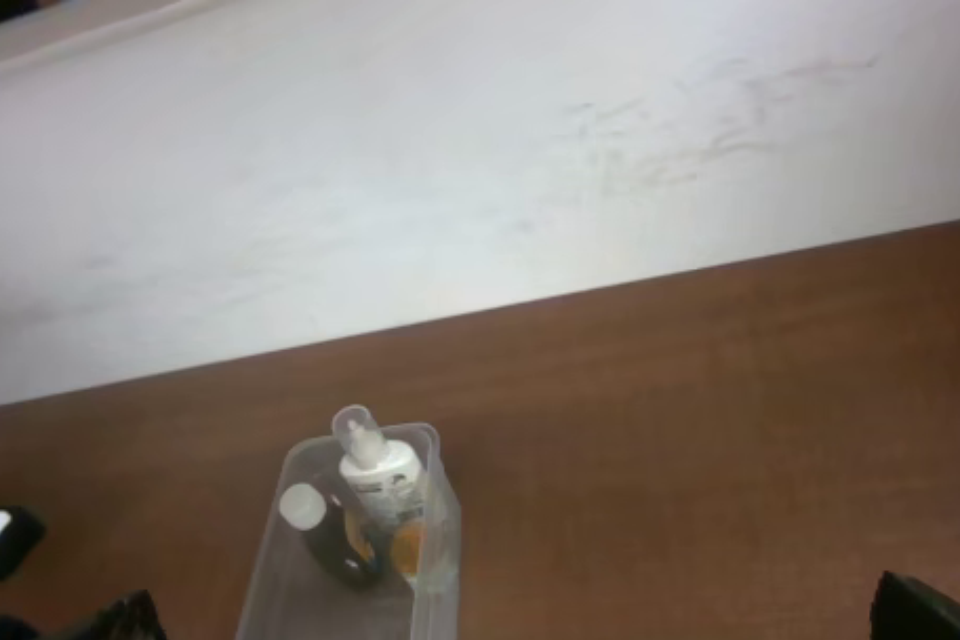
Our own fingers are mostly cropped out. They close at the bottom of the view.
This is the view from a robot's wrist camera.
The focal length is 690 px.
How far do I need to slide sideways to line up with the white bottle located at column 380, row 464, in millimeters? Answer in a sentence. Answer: To line the gripper up with the white bottle located at column 380, row 464, it needs to move 86 mm left.
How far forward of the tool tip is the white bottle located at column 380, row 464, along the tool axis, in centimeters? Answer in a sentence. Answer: Along where the gripper points, the separation between its tips and the white bottle located at column 380, row 464 is 38 cm.
